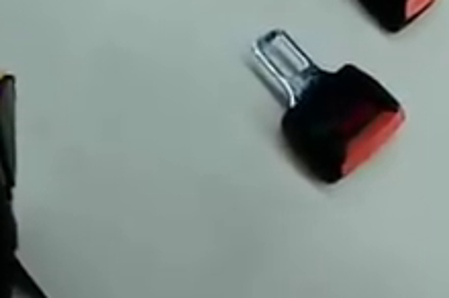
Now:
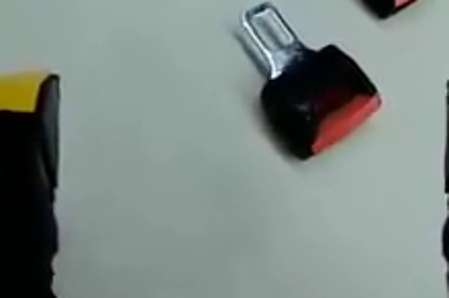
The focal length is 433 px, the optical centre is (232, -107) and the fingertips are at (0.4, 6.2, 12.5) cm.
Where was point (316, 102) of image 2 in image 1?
[342, 124]
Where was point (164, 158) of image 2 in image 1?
[185, 193]
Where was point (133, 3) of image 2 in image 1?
[137, 38]
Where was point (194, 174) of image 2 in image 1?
[219, 207]
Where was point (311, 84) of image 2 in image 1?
[334, 106]
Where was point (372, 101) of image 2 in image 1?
[396, 116]
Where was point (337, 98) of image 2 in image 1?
[363, 118]
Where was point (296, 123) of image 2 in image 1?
[321, 147]
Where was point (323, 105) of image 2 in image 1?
[349, 125]
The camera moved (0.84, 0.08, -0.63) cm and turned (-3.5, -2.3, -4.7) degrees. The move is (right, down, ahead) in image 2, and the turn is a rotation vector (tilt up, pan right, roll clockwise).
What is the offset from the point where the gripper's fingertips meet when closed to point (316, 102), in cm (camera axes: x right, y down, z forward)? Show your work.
Match in image 1: (342, 124)
Lens distortion: too large to triangulate
Depth ≈ 18.6 cm
Right of the camera ≈ 4.0 cm
Down from the camera ≈ 10.0 cm
Offset = (right, down, depth) − fingertips = (4.0, 10.0, 18.6) − (0.4, 6.2, 12.5) = (3.6, 3.8, 6.1) cm
Between the fingers? no
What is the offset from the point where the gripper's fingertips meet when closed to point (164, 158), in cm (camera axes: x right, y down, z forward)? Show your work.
Match in image 1: (185, 193)
Lens distortion: too large to triangulate
Depth ≈ 18.4 cm
Right of the camera ≈ -3.4 cm
Down from the camera ≈ 13.2 cm
Offset = (right, down, depth) − fingertips = (-3.4, 13.2, 18.4) − (0.4, 6.2, 12.5) = (-3.8, 7.0, 5.9) cm
Between the fingers? no
